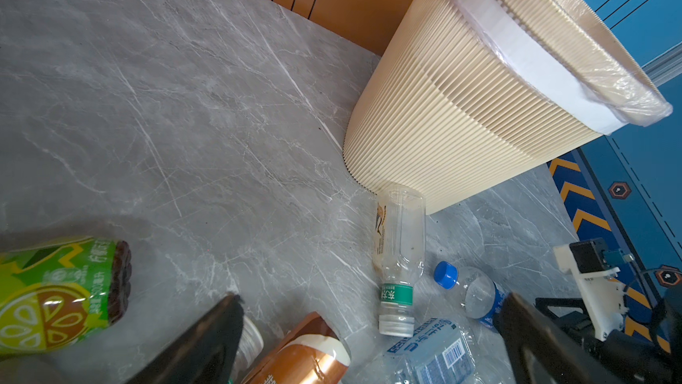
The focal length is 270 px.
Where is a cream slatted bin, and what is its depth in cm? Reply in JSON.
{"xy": [506, 76], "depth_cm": 22.4}
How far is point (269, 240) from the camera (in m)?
0.31
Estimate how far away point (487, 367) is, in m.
0.37
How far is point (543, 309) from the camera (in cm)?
39.3
